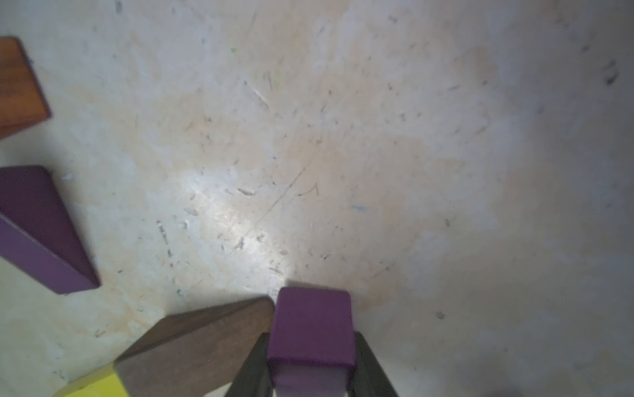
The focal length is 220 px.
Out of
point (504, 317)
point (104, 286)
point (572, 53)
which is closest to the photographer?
point (572, 53)

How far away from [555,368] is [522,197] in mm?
67

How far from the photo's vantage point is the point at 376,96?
0.08m

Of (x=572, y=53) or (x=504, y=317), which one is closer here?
(x=572, y=53)

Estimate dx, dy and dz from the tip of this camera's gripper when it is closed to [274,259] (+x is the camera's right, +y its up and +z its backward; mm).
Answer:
(-17, 31, -2)

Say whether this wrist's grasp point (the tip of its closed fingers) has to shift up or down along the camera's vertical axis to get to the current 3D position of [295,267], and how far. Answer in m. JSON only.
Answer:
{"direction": "up", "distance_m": 0.028}

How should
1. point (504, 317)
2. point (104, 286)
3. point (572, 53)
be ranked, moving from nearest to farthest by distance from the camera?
point (572, 53) → point (504, 317) → point (104, 286)

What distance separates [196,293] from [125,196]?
0.173 ft

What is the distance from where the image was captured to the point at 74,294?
12.2cm

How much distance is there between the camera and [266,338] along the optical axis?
0.09 meters

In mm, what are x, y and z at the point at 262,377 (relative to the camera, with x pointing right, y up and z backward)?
(-16, -49, -70)

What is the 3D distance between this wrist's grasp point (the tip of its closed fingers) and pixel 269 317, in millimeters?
21

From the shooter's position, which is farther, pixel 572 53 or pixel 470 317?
pixel 470 317

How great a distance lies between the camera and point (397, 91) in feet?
0.25

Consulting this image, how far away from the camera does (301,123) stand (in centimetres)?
8.3

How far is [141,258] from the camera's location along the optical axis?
0.11m

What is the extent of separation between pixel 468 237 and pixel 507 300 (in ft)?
0.09

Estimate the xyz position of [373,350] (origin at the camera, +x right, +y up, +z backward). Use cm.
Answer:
(2.7, -5.7, -9.8)

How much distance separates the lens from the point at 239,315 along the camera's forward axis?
3.85 inches

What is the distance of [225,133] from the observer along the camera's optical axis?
0.285ft

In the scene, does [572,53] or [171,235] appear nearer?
[572,53]

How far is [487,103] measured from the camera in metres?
0.07

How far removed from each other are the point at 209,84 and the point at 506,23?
0.10 meters

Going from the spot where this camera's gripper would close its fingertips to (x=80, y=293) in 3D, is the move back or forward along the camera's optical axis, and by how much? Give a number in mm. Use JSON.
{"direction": "forward", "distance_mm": 25}

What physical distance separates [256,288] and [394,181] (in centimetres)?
7.3

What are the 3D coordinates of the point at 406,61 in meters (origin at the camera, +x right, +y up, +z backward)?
(0.031, 0.046, -0.073)

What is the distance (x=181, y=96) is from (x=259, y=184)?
0.142 feet
